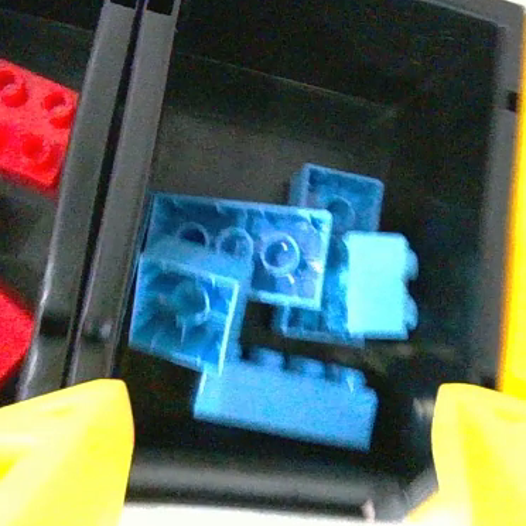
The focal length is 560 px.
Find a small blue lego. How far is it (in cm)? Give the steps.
Position in the image: (190, 287)
Endpoints: (175, 363), (200, 247)
Span in pixels = √((200 − 175)² + (363 − 247)²) = 119 px
True span ≈ 3.8 cm
Depth = focal length × true span / span in pixels = 560 × 3.8 / 119 = 17.9 cm
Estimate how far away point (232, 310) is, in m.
0.171
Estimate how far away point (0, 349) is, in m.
0.168
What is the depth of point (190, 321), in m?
0.180
